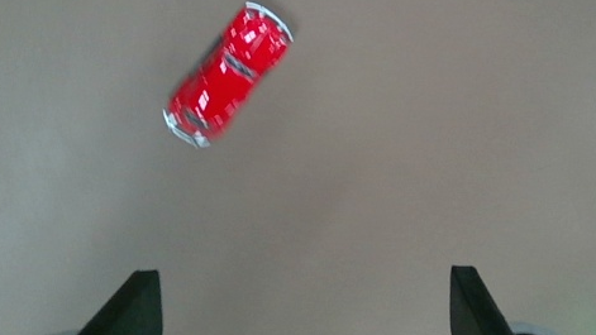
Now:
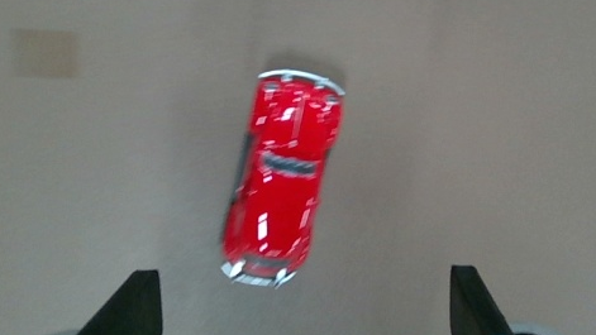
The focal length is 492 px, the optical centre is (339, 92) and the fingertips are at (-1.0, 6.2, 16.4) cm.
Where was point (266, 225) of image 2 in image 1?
[208, 100]
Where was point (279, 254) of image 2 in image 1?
[208, 123]
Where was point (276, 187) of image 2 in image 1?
[225, 76]
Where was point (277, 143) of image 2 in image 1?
[237, 51]
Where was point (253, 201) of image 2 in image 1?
[205, 79]
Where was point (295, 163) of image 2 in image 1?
[243, 68]
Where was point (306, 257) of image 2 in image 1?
[221, 136]
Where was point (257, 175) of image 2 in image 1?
[217, 62]
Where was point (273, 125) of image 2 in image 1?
[239, 39]
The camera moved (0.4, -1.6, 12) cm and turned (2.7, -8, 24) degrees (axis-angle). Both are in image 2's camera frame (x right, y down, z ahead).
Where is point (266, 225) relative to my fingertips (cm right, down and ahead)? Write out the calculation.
Same point in image 1: (208, 100)
Lens distortion: small
Without the rotation = (208, 100) rotated by (-2.7, 8, -24) degrees = (296, 160)
Disparity in y = 160 − 225 = -65 px
Pixels from centre = 160 − 92 = 68 px
Depth = (focal length × move down − pixels from centre × move ahead) ÷ disparity = (492 × (-1.6) − 68 × 12) ÷ (-65) = (-787.2 − 816) ÷ (-65) = -1603.2 ÷ (-65) = 24.7 cm
Right of the camera = (x − centre x) × depth ÷ focal length = (266 − 339) × 24.7 ÷ 492 = -3.7 cm
Down from the camera = (y − centre y) × depth ÷ focal length = (225 − 92) × 24.7 ÷ 492 = 6.7 cm
Offset = (right, down, depth) − fingertips = (-3.7, 6.7, 24.7) − (-1.0, 6.2, 16.4) = (-2.7, 0.5, 8.3) cm
Would closing now pinch that exact spot? no
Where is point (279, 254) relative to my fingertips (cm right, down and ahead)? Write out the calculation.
Same point in image 1: (208, 123)
Lens distortion: small
Without the rotation = (208, 123) rotated by (-2.7, 8, -24) degrees = (305, 180)
Disparity in y = 180 − 254 = -74 px
Pixels from centre = 180 − 92 = 88 px
Depth = (focal length × move down − pixels from centre × move ahead) ÷ disparity = (492 × (-1.6) − 88 × 12) ÷ (-74) = (-787.2 − 1056) ÷ (-74) = -1843.2 ÷ (-74) = 24.9 cm
Right of the camera = (x − centre x) × depth ÷ focal length = (279 − 339) × 24.9 ÷ 492 = -3.0 cm
Down from the camera = (y − centre y) × depth ÷ focal length = (254 − 92) × 24.9 ÷ 492 = 8.2 cm
Offset = (right, down, depth) − fingertips = (-3.0, 8.2, 24.9) − (-1.0, 6.2, 16.4) = (-2.0, 2.0, 8.5) cm
Would closing now pinch that exact spot? no
